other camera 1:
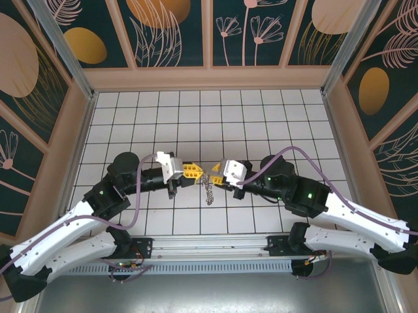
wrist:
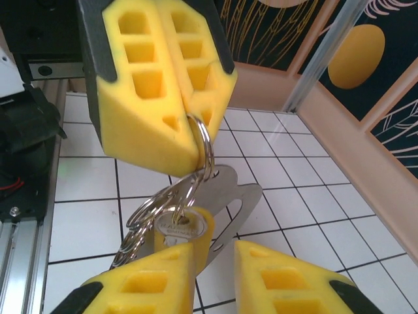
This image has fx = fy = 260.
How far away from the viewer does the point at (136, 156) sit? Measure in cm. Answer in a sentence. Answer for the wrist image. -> The depth is 9.3 centimetres.
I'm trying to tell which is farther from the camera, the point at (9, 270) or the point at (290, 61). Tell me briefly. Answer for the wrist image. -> Probably the point at (290, 61).
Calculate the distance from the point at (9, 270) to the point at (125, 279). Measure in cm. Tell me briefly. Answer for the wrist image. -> ~36.7 centimetres
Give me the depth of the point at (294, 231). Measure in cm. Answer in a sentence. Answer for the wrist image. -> The depth is 51.9 centimetres.
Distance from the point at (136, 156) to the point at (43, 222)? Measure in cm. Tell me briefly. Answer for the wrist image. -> Close to 37.9 centimetres.
